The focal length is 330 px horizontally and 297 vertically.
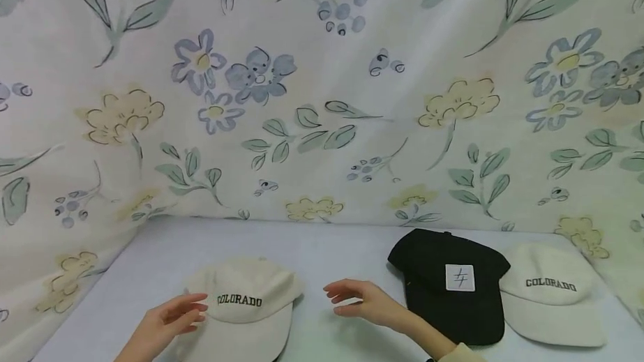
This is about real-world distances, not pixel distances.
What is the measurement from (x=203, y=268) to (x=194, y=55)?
431 mm

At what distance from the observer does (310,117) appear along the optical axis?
0.590 metres

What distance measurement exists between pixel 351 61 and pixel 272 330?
1.648 ft

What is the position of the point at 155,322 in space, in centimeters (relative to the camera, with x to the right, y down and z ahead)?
(-21.9, 20.6, 42.9)

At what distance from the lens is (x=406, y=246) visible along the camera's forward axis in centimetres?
66.3

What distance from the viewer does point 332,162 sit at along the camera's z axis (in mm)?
658

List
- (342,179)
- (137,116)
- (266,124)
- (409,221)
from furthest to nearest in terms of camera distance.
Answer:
(409,221) → (342,179) → (266,124) → (137,116)

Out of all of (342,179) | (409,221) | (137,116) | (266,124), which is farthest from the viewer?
(409,221)

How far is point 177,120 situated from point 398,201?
487 mm

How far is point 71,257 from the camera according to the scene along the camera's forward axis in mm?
580

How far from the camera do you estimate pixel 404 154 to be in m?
0.639

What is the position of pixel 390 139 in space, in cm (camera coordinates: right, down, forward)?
(12.9, -8.7, 61.8)

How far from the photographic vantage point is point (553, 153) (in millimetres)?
634

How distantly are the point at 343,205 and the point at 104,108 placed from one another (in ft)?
1.625

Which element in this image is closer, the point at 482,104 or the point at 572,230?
the point at 482,104

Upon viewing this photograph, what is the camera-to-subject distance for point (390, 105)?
0.573 m

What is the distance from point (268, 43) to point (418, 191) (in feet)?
1.434

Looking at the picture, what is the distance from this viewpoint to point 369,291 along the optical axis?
49.2 centimetres

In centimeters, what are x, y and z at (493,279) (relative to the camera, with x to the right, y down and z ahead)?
(31.7, 20.2, 60.1)

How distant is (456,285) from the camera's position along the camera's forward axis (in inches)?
22.38

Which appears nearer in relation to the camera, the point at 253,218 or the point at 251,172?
the point at 251,172

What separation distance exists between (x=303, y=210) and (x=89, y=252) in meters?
0.423

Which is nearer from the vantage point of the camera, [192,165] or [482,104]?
[482,104]
